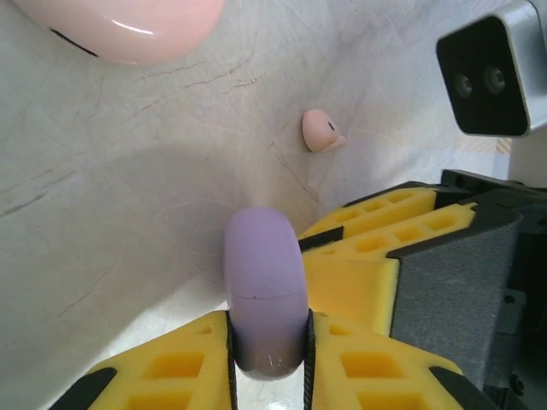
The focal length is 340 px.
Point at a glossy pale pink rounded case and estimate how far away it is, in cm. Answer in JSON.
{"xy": [132, 32], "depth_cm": 6.4}
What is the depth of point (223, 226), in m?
0.115
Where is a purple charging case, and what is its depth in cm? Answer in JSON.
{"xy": [265, 278], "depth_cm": 7.8}
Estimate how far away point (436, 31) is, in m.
0.235
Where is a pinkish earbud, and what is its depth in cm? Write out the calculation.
Pixel: (320, 130)
Edge pixels: (306, 143), (333, 122)
Span in pixels = sqrt((333 - 306)**2 + (143 - 122)**2) = 34 px
Actual span ~ 1.3 cm
Distance from the camera = focal length * actual span / span in pixels = 340 * 1.3 / 34 = 13.0 cm
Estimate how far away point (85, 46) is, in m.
0.065
